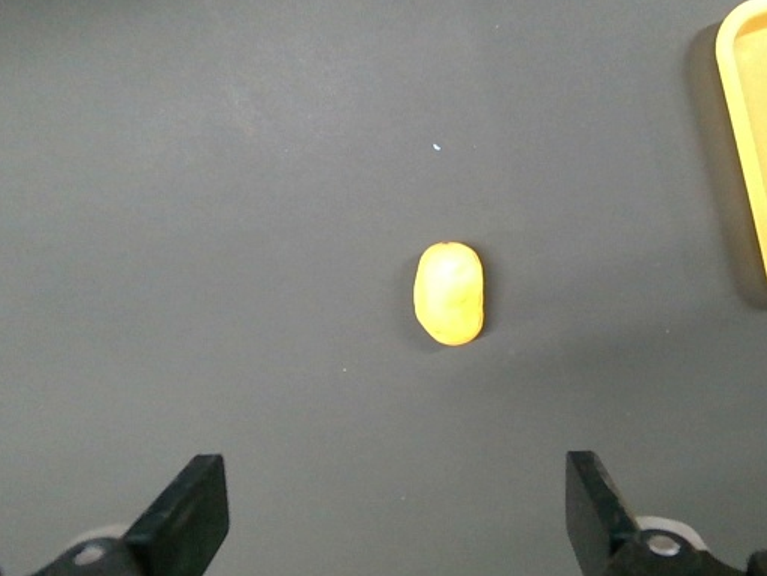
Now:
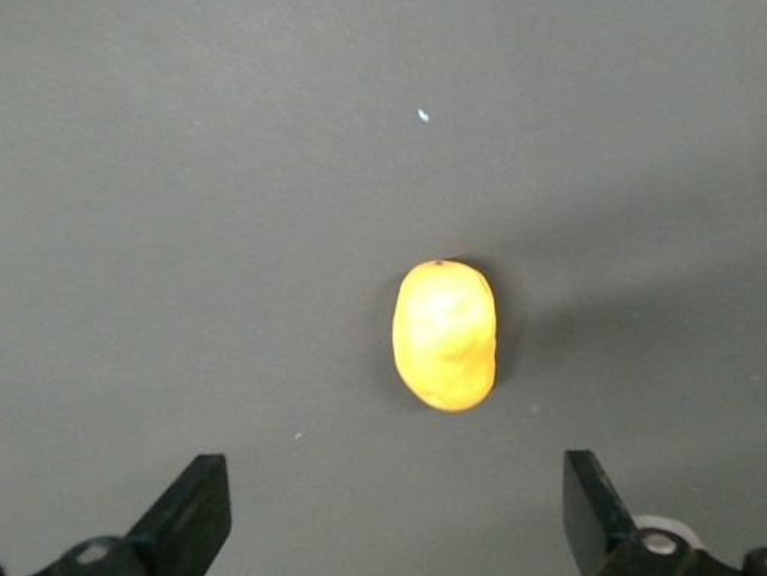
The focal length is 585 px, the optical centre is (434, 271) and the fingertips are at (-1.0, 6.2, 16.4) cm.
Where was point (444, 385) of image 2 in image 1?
[449, 325]
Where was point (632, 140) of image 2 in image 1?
[577, 167]
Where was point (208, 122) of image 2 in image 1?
[292, 150]
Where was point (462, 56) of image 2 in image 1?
[462, 109]
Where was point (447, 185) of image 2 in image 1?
[452, 193]
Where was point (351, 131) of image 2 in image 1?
[388, 157]
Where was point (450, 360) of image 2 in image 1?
[453, 306]
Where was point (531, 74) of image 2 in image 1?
[508, 121]
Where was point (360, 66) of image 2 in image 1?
[395, 115]
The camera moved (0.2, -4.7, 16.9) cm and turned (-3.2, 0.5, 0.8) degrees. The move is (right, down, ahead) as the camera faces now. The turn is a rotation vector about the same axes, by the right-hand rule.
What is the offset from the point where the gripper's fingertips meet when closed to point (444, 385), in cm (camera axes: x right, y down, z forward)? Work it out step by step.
Match in image 1: (449, 325)
Lens distortion: small
Corrected for the turn = (449, 325) rotated by (3.2, -0.5, -0.8) degrees = (444, 292)
Disparity in y = 292 - 385 = -93 px
Pixels from centre = 292 - 271 = 21 px
Depth = (focal length * move down - pixels from centre * move ahead) / disparity = (585 * (-4.7) - 21 * 16.9) / (-93) = (-2749.5 - 354.9) / (-93) = -3104.4 / (-93) = 33.4 cm
Right of the camera = (x - centre x) * depth / focal length = (444 - 434) * 33.4 / 585 = 0.6 cm
Down from the camera = (y - centre y) * depth / focal length = (385 - 271) * 33.4 / 585 = 6.5 cm
From the fingertips = (right, down, depth) - fingertips = (0.6, 6.5, 33.4) - (-1.0, 6.2, 16.4) = (1.6, 0.3, 17.0) cm
Is that point where the fingertips would close? no
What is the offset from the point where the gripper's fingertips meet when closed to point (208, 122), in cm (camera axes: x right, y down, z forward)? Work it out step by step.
Match in image 1: (292, 150)
Lens distortion: small
Corrected for the turn = (292, 150) rotated by (3.2, -0.5, -0.8) degrees = (283, 117)
Disparity in x = 283 - 208 = 75 px
Pixels from centre = 283 - 434 = -151 px
Depth = (focal length * move right - pixels from centre * move ahead) / disparity = (585 * 0.2 - (-151) * 16.9) / 75 = (117 - (-2551.9)) / 75 = 2668.9 / 75 = 35.6 cm
Right of the camera: about -13.9 cm
Down from the camera: about -9.1 cm
From the fingertips = (right, down, depth) - fingertips = (-13.9, -9.1, 35.6) - (-1.0, 6.2, 16.4) = (-12.9, -15.3, 19.2) cm
Is that point where the fingertips would close? no
